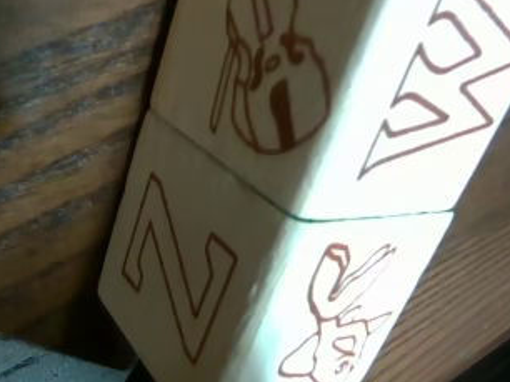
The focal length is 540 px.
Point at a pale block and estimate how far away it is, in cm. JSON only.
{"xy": [254, 297], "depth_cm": 5.6}
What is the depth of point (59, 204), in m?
0.071
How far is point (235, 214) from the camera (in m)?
0.058
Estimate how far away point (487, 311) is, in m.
0.193
